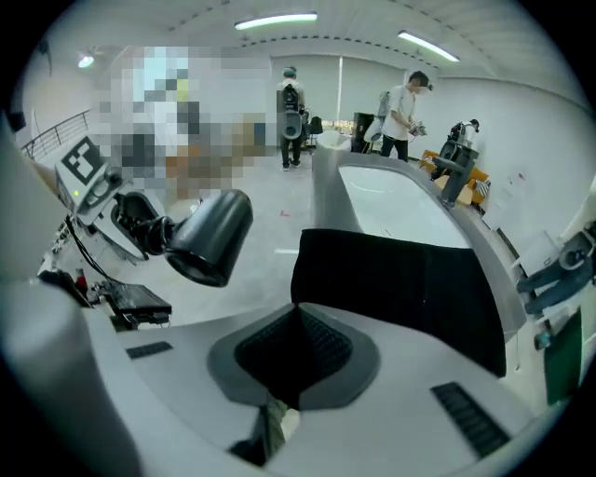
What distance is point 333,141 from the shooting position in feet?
10.93

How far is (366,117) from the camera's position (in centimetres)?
281.4

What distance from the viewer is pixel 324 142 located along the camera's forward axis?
332.8 cm
